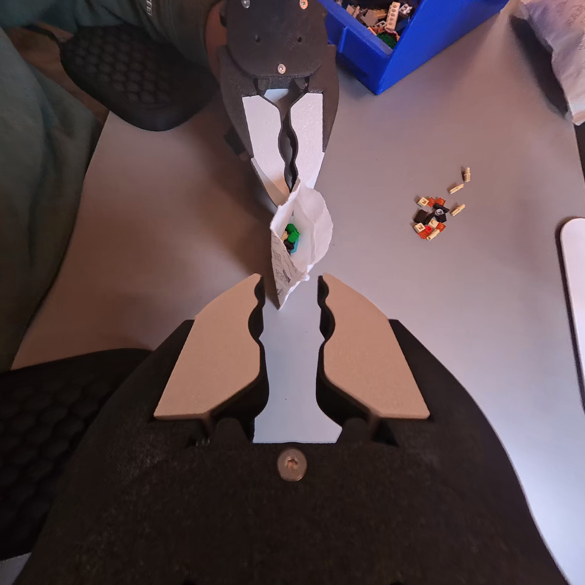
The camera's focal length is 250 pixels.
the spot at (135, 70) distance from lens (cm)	26.9
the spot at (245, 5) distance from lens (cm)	16.7
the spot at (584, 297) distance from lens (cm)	24.9
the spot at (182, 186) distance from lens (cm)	26.1
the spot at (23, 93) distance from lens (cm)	20.6
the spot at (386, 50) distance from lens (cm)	25.2
